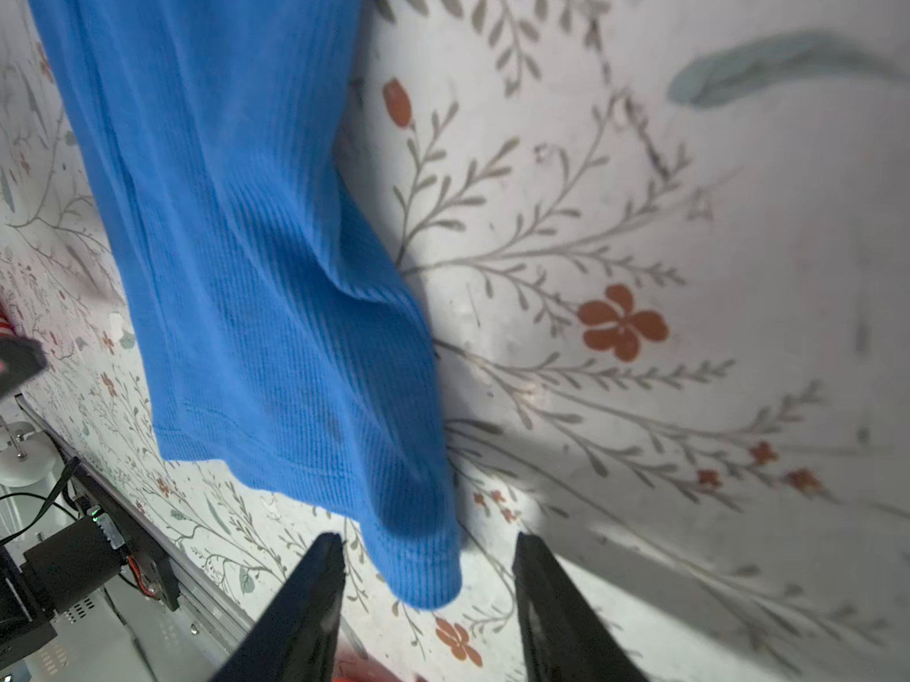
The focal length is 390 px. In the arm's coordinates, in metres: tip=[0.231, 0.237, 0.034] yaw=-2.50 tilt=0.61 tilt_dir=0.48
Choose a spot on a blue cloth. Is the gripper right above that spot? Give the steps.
Blue cloth: at (284, 344)
Going straight down, the gripper lands at: (442, 534)
Offset right in the image ≈ -0.057 m
Offset up in the image ≈ 0.036 m
Image right, in the arm's axes = (cos(yaw), sin(yaw)) = (cos(-2.50), sin(-2.50)) = (-0.801, -0.598)
Image up, in the arm's axes = (-sin(yaw), cos(yaw)) = (0.598, -0.801)
Move = offset right · image right + offset up · image up = -0.057 · (-0.801, -0.598) + 0.036 · (0.598, -0.801) = (0.067, 0.005) m
Target = tip + move = (0.231, 0.237) + (0.067, 0.005) = (0.298, 0.242) m
Length of the move = √(0.067² + 0.005²) = 0.067 m
Lined up (within 0.02 m)? 0.067 ≥ 0.02, so no
